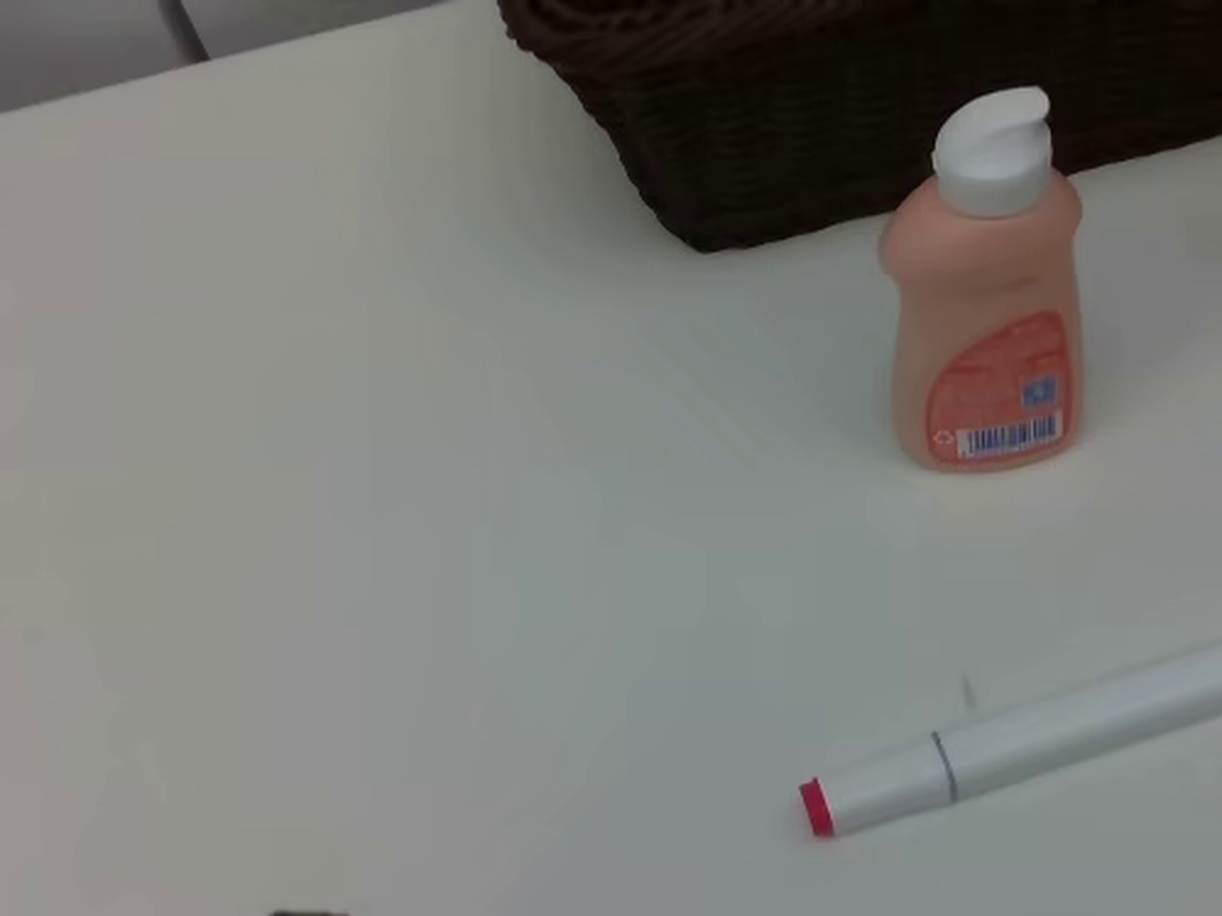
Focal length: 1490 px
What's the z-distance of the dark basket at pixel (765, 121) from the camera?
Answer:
46.1 cm.
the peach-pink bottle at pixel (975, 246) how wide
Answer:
4.9 cm.
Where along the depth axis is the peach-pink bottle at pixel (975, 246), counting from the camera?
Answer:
37.6 cm.
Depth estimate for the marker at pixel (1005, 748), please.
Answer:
38.0 cm.
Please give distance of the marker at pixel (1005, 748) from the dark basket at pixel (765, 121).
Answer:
21.1 cm.
